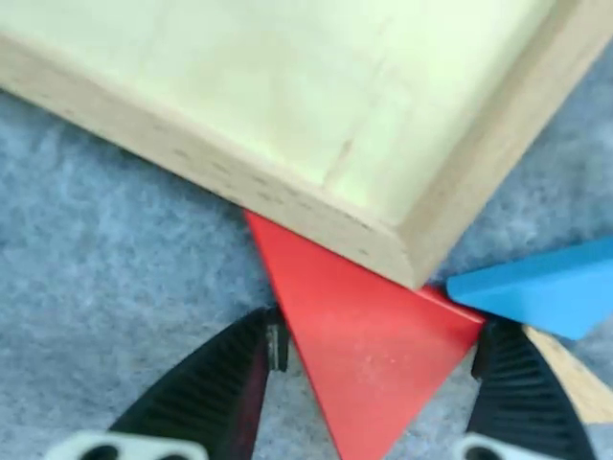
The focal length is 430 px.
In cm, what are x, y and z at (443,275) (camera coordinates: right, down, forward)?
(3.1, 1.1, 10.4)

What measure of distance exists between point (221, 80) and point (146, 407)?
2.50 inches

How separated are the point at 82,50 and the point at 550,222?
0.104 metres

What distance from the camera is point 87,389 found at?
0.125 meters

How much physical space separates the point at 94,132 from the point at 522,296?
0.097 metres

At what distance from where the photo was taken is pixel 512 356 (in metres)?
0.094

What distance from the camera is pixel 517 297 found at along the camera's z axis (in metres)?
0.098

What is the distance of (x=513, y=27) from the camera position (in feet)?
0.261

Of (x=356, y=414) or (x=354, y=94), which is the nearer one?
(x=354, y=94)

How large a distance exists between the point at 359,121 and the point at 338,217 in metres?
0.020

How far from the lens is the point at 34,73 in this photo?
8.2 centimetres

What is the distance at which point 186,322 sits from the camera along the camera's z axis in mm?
113

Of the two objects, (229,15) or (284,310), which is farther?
(284,310)

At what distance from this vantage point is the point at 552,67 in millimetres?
77

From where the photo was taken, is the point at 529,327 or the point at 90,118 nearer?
the point at 90,118

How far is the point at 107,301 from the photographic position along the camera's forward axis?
11.1cm

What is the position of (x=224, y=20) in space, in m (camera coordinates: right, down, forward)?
(-0.017, -0.039, 0.081)

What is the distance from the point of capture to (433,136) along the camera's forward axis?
0.292ft

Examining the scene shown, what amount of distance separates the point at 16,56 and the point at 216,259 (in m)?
0.056

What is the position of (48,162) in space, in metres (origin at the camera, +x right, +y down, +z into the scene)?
(-0.059, -0.015, 0.096)
